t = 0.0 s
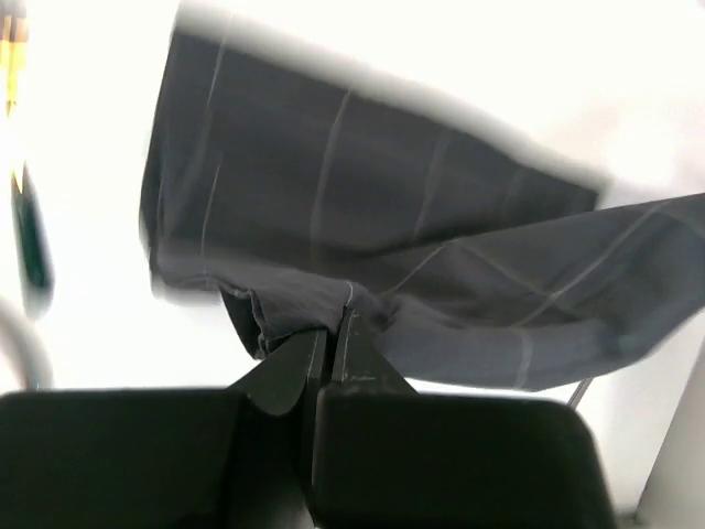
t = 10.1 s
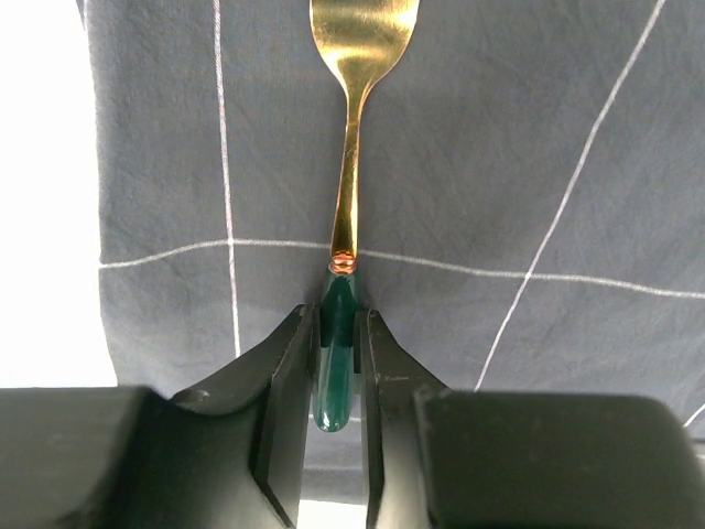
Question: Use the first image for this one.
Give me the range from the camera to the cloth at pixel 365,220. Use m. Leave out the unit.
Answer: 0.355

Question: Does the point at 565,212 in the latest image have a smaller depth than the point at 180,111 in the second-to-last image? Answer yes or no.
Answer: Yes.

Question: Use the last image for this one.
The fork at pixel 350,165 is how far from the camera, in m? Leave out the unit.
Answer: 0.118

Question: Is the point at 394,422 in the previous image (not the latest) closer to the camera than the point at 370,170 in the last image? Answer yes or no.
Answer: Yes.

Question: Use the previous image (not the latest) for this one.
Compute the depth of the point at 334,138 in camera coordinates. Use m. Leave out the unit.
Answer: 0.342

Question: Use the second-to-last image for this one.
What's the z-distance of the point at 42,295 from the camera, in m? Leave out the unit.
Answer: 0.292

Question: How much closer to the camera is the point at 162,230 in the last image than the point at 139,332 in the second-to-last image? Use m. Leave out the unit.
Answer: 0.199

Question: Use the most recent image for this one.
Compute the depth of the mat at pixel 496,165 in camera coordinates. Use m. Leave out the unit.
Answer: 0.119

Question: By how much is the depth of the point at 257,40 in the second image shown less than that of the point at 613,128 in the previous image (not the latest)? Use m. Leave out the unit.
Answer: 0.389

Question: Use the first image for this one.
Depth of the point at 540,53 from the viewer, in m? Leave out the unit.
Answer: 0.420

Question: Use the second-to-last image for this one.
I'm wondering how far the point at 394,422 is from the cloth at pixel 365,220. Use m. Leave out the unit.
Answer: 0.326

